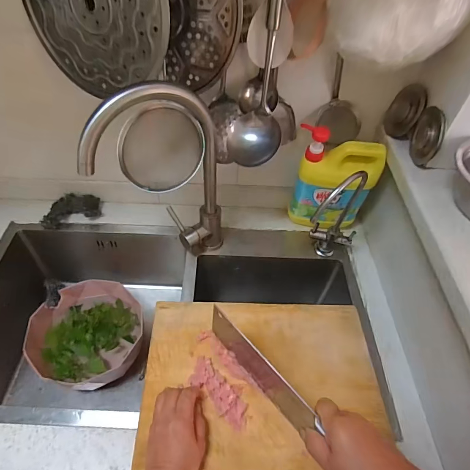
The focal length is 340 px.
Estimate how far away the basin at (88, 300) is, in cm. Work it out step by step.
Edges: (24, 336), (143, 336)
Actual size ≈ 27.0 cm
Size in pixels = 143 − 24 = 119 px
Depth = focal length × actual size ÷ size in pixels = 340 × 27.0 ÷ 119 = 77.1 cm
